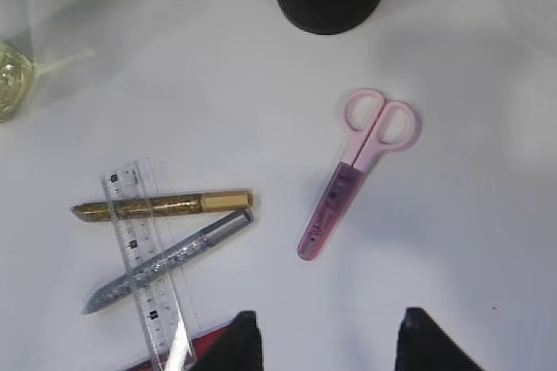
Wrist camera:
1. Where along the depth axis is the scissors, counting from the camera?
33.5 cm
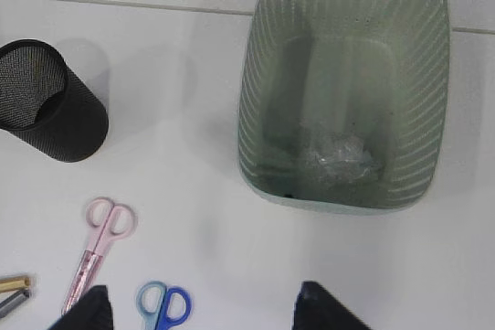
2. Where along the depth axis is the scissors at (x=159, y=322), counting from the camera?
42.6 cm
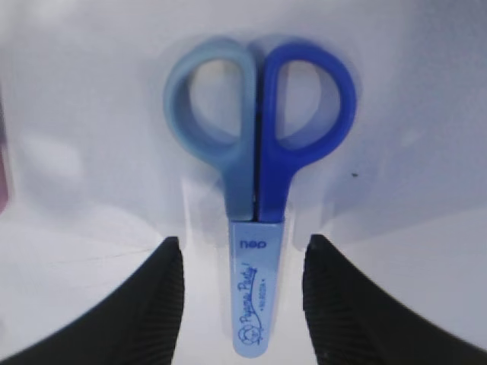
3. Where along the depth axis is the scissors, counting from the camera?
11.5 cm
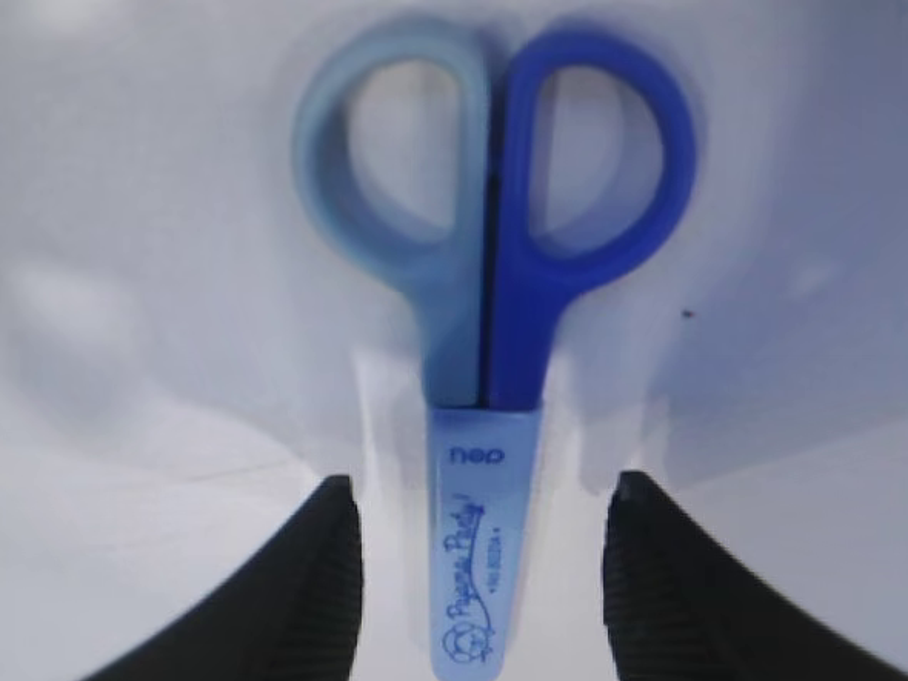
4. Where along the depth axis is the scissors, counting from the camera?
11.2 cm
